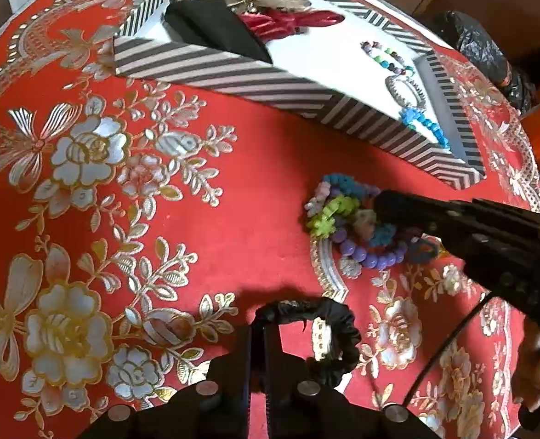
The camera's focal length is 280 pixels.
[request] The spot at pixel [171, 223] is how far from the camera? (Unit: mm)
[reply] 141 millimeters
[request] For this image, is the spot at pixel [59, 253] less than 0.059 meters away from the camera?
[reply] No
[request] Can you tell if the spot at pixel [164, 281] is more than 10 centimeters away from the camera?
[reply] Yes
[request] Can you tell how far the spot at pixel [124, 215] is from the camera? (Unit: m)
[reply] 0.133 meters
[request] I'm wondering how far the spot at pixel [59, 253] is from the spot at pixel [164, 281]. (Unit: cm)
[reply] 6.0 centimeters
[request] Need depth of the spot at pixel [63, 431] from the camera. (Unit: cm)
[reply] 8.1 centimeters
